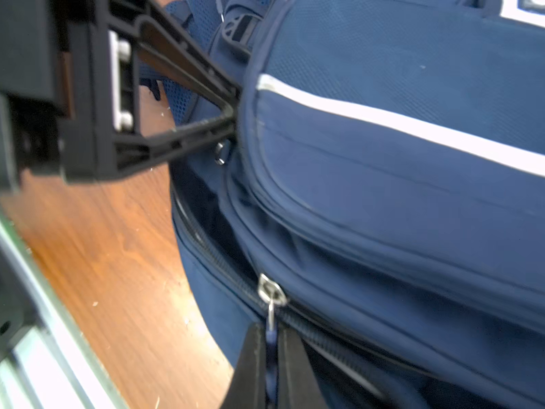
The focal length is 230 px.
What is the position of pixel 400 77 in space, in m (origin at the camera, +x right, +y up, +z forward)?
(0.067, 0.062, 0.126)

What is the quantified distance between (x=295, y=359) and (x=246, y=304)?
1.93 inches

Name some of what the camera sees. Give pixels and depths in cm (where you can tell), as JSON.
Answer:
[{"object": "zipper", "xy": [215, 256]}, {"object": "metal slider", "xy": [270, 290], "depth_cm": 10.8}]

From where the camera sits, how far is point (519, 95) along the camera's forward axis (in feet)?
0.392

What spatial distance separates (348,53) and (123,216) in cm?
22.0

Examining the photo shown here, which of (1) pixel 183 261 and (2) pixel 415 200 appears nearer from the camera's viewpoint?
(2) pixel 415 200

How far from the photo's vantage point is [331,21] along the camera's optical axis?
0.451ft

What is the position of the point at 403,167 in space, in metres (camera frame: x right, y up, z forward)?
(0.057, 0.015, 0.106)

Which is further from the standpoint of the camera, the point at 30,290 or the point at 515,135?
the point at 30,290

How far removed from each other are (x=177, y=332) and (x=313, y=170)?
0.526 ft

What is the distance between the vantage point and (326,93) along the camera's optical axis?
4.75 inches

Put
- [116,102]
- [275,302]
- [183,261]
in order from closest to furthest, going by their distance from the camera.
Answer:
[116,102]
[275,302]
[183,261]

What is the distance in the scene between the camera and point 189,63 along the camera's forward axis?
4.30 inches

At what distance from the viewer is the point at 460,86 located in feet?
0.406

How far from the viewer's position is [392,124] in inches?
4.43

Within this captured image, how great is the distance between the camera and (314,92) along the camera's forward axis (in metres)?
0.121

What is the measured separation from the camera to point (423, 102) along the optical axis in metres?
0.119

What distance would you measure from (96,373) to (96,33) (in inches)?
8.61
